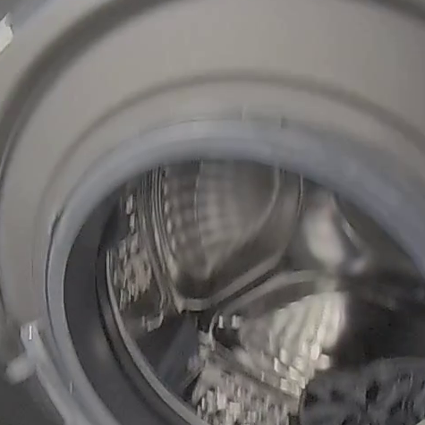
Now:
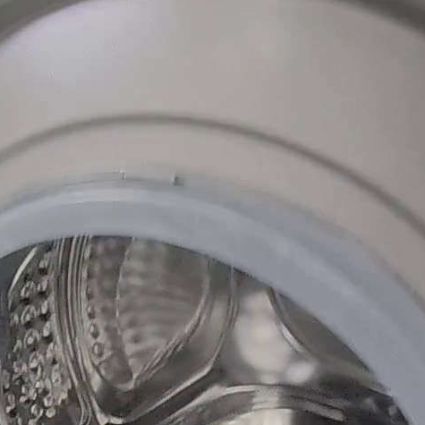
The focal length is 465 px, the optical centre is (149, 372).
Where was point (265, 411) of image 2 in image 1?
[324, 296]
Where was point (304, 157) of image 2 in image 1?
[364, 110]
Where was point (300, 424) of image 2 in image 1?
[355, 310]
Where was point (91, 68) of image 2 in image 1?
[215, 38]
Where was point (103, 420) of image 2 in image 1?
[180, 303]
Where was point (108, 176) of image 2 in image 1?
[228, 116]
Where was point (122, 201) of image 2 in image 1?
[239, 135]
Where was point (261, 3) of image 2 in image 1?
[338, 5]
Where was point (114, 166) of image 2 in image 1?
[232, 109]
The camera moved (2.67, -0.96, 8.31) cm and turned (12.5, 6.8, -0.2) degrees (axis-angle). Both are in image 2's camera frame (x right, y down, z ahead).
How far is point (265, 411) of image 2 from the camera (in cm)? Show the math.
Same point in image 1: (324, 296)
Lens distortion: too large to triangulate
Depth ≈ 49.3 cm
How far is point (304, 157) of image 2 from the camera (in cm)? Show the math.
Same point in image 1: (364, 110)
Lens distortion: too large to triangulate
Depth ≈ 12.7 cm
